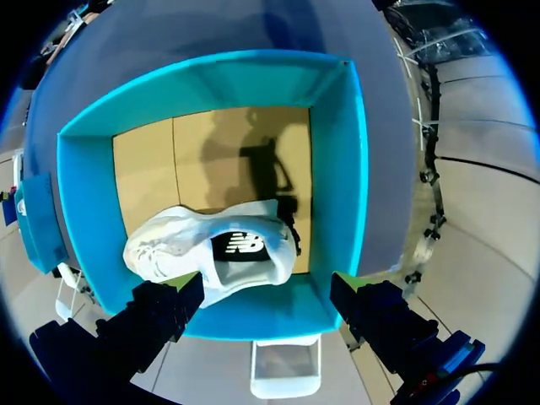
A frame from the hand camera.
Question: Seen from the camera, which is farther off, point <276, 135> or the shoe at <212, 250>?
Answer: Point <276, 135> is more distant.

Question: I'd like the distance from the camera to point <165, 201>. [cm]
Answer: Roughly 26.0 centimeters.

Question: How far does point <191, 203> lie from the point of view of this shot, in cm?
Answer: Around 26.4 centimeters.

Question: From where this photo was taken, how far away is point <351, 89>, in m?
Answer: 0.113 meters.

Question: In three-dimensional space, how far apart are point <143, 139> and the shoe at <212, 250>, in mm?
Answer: My estimate is 227 millimeters.

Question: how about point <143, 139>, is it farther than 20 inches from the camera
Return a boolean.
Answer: False

